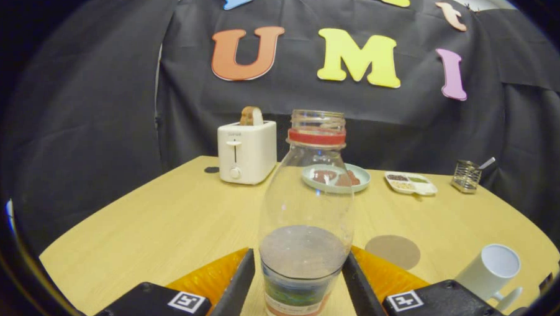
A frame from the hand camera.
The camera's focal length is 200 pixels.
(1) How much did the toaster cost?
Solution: I can't tell the toaster's price from a photo.
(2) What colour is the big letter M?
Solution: The letter M is yellow.
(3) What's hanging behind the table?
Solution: A dark cloth with colourful letters on it hangs behind the table.
(4) How much depth separates the spot at pixel (x=227, y=275) from the wooden table @ (x=155, y=227) in cm? Round it. Leave out the unit.
Solution: 19
(5) Any idea how far the wooden table @ (x=155, y=227) is from the spot at pixel (x=249, y=206) in cm? Round it. Leave out the unit.
Solution: 19
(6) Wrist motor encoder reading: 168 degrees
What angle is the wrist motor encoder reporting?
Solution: The wrist motor encoder is reporting 168 degrees.
